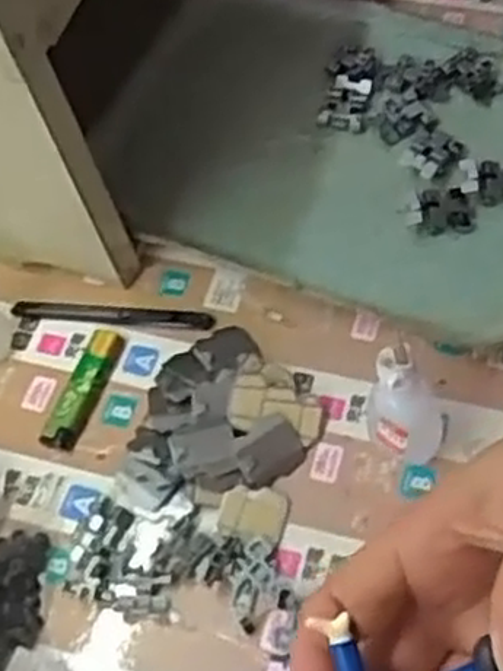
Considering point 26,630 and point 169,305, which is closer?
point 26,630

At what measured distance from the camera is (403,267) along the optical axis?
25.01 inches

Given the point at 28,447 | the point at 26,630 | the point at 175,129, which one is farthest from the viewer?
the point at 175,129

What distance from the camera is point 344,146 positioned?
682 millimetres

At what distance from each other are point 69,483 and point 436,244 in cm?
27.3

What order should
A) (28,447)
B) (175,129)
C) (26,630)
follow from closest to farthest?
(26,630) → (28,447) → (175,129)

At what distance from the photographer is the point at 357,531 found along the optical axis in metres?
0.57

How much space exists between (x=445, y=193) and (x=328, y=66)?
139 millimetres

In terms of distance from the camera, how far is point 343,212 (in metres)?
0.66

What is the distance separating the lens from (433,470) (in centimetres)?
57.4

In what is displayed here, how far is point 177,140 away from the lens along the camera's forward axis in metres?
0.69

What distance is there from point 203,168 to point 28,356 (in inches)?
6.76

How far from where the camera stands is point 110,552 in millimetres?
570

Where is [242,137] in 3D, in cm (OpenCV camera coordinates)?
(-0.7, -14.1, 68.6)

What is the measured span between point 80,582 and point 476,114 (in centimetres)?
40.3

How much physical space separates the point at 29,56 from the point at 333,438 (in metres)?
0.28

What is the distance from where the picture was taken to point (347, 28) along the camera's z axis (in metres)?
0.72

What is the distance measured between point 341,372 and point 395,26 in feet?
0.91

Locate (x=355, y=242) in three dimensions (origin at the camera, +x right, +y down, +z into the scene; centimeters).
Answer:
(6.9, -6.2, 64.8)

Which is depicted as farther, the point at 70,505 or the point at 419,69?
the point at 419,69

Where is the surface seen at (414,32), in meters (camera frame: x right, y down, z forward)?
(0.124, -0.230, 0.713)

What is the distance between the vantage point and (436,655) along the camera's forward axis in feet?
0.98

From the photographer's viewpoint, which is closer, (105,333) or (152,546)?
(152,546)
